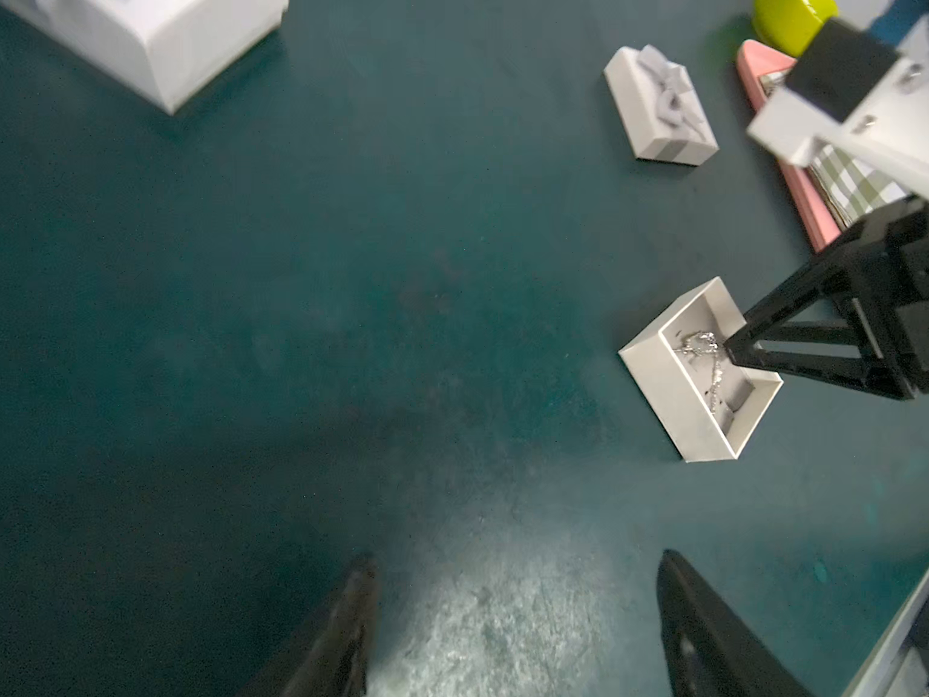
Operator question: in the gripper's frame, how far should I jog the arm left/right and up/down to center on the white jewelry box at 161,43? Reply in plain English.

Move the gripper 12.1 cm to the left and 11.3 cm up.

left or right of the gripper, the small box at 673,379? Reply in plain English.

Right!

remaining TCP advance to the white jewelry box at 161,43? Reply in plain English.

The white jewelry box at 161,43 is 10.5 cm ahead.

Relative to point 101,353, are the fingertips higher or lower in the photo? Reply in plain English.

In the photo, the fingertips appear lower than point 101,353.

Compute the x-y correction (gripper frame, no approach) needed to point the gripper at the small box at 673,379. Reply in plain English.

The in-plane displacement from the gripper axis to the small box at 673,379 amounts to 8.2 cm to the right and 2.1 cm down.

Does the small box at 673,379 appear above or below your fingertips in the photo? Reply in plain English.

The small box at 673,379 appears above the fingertips in the photo.

